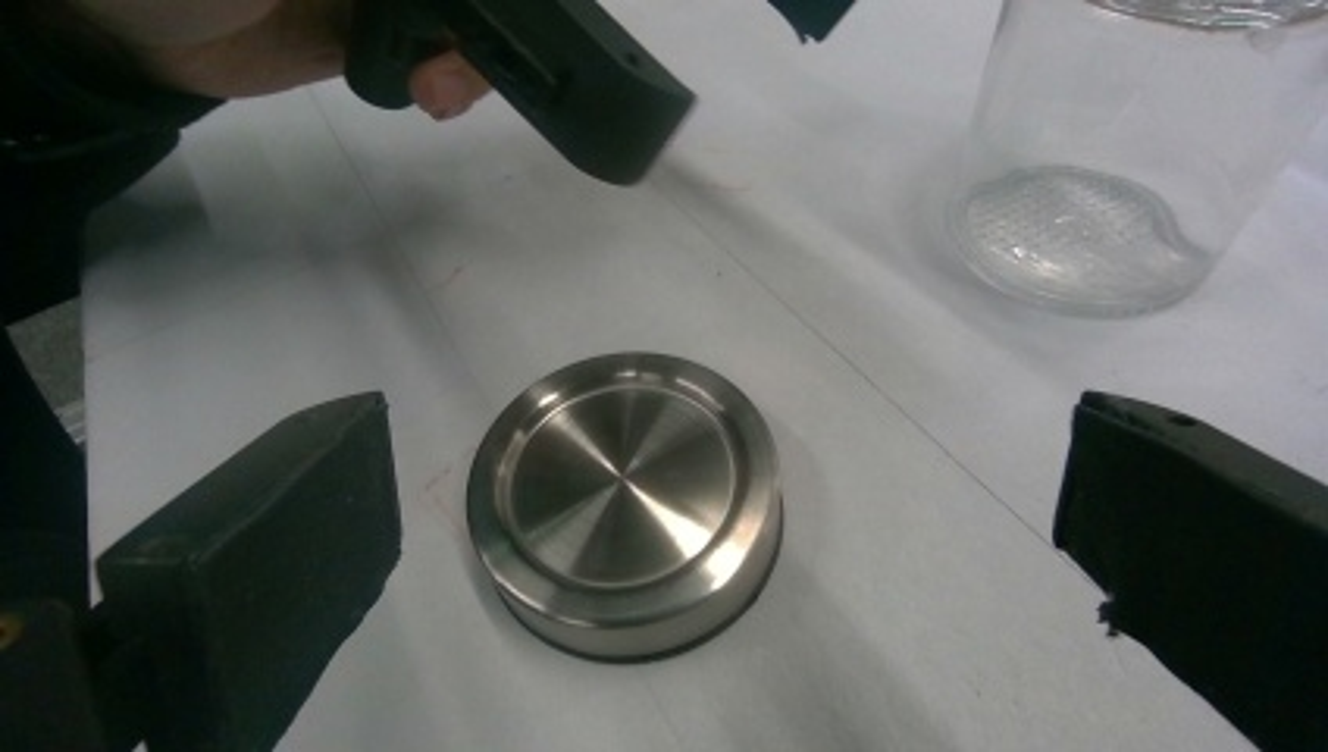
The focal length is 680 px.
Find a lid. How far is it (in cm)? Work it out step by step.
Location: (627, 490)
Edges: (468, 506), (778, 506)
Apparent span = 778 − 468 = 310 px
Real span ≈ 6.9 cm
Distance = focal length × real span ÷ apparent span = 680 × 6.9 ÷ 310 = 15.1 cm
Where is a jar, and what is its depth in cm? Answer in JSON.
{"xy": [1132, 161], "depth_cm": 17.4}
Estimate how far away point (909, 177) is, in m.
0.242
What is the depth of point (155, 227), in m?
0.265
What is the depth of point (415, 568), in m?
0.165
